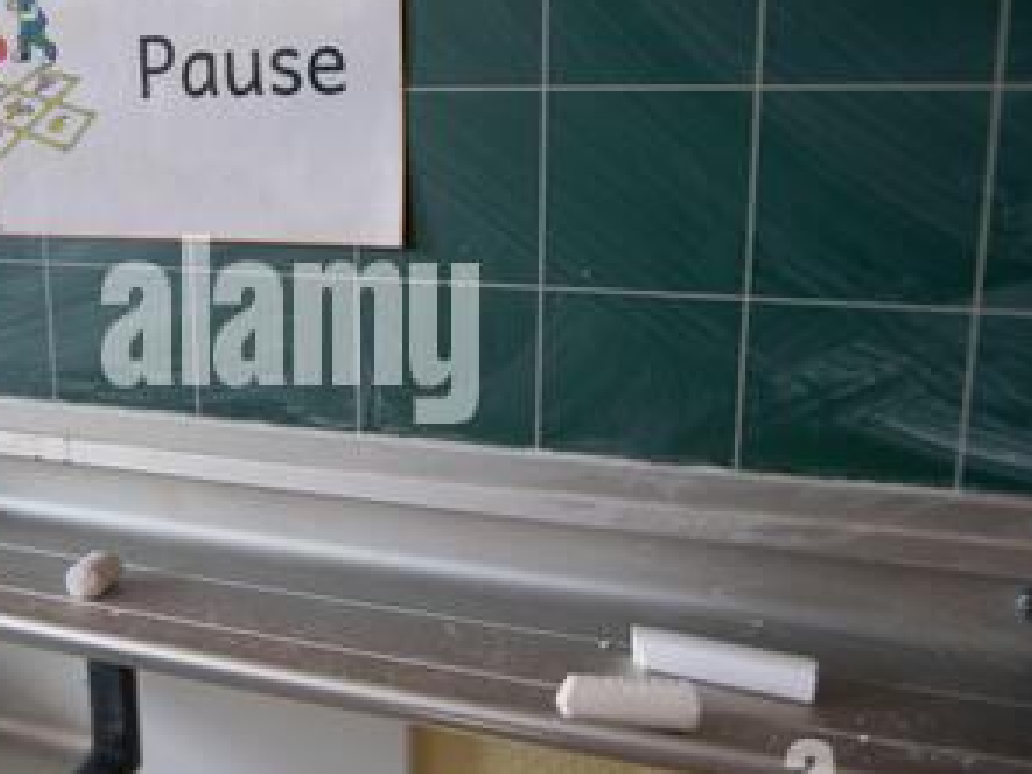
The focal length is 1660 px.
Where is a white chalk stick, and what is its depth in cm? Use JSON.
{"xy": [725, 663], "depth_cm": 76.7}
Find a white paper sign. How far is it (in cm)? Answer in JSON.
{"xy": [120, 71], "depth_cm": 90.4}
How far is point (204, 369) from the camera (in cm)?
92.0
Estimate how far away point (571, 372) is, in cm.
83.4
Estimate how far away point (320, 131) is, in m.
0.860
